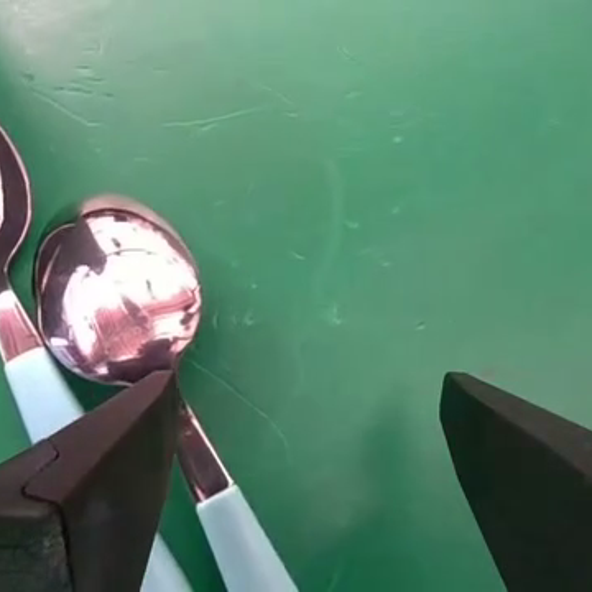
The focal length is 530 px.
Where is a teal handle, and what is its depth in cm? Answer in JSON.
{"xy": [249, 561], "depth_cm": 10.7}
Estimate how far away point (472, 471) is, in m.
0.093
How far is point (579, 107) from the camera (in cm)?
16.2
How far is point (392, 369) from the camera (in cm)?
13.2
